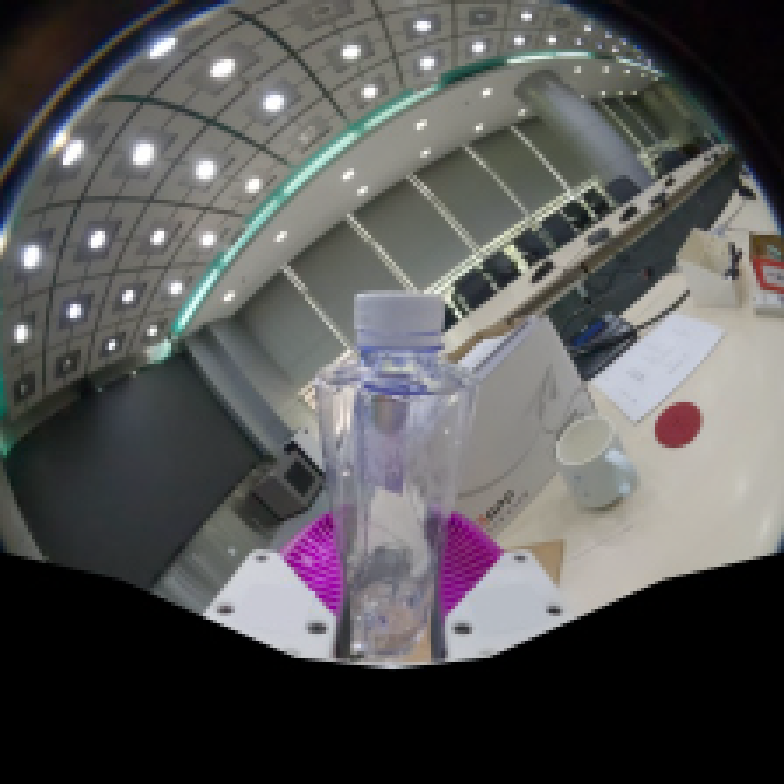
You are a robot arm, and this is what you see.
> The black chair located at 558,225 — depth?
4.176 m
